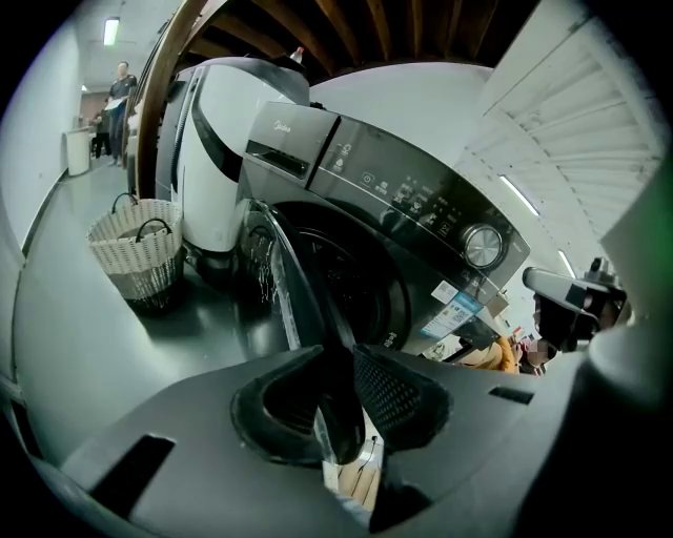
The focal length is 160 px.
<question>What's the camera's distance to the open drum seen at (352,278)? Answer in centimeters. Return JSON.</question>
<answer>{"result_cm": 31.1}</answer>
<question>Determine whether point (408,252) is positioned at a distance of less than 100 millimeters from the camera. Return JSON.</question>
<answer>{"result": false}</answer>
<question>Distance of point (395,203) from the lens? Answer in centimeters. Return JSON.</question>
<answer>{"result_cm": 21.5}</answer>
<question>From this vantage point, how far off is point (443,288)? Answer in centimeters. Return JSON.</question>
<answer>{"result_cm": 24.0}</answer>
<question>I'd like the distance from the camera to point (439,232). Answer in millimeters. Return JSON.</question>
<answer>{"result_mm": 209}</answer>
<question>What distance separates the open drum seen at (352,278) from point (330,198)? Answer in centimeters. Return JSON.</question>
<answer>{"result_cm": 15.6}</answer>
